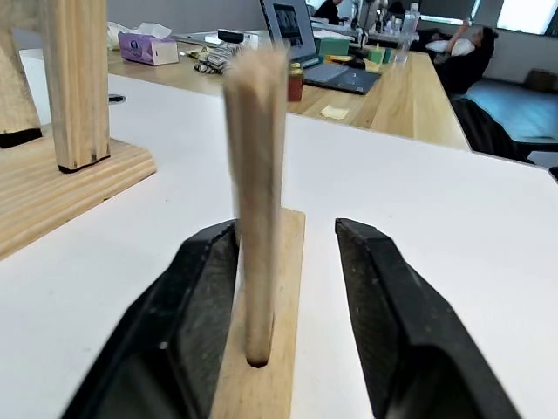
[INFO] pixel 53,43 distance to camera: 173 mm.
[INFO] distance camera to pixel 33,204: 196 mm.
[INFO] pixel 9,367 depth from viewpoint: 133 mm.
